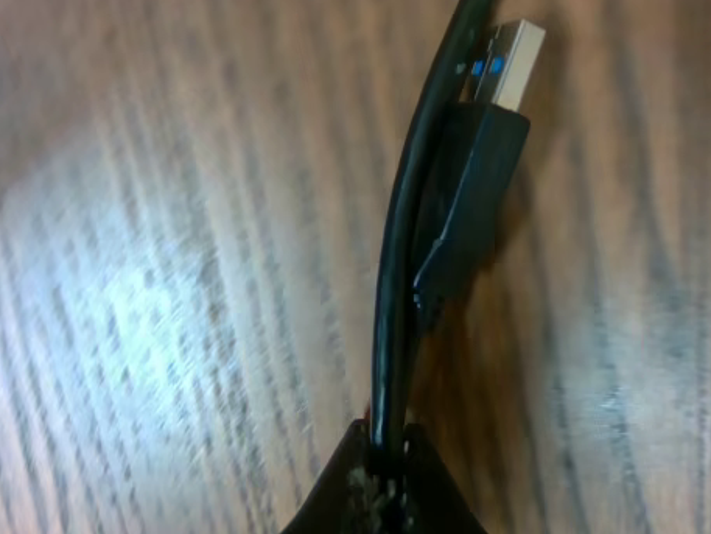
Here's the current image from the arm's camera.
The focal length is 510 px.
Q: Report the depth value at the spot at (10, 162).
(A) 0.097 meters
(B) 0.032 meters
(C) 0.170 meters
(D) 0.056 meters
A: A
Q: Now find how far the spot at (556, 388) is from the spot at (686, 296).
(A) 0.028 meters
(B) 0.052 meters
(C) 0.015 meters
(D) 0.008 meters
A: A
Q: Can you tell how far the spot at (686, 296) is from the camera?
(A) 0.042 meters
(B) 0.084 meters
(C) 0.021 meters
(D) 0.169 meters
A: B
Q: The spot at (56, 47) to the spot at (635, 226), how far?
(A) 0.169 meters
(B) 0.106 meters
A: B
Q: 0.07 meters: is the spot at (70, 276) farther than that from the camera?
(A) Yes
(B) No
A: A
